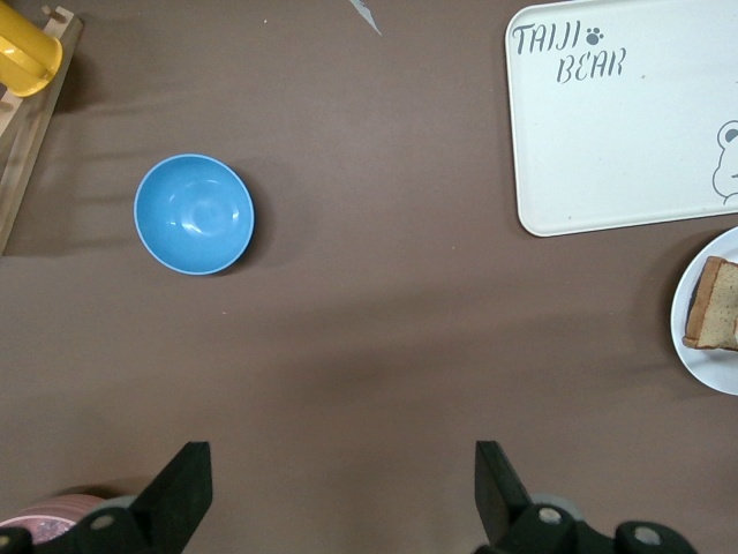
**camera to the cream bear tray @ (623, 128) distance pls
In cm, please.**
53.5 centimeters.

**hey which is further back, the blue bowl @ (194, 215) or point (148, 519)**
The blue bowl @ (194, 215).

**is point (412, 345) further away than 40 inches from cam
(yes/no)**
No.

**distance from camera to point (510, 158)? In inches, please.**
21.3 inches.

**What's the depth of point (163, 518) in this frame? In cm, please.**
11.7 centimeters.

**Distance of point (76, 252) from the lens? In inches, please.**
21.9 inches.

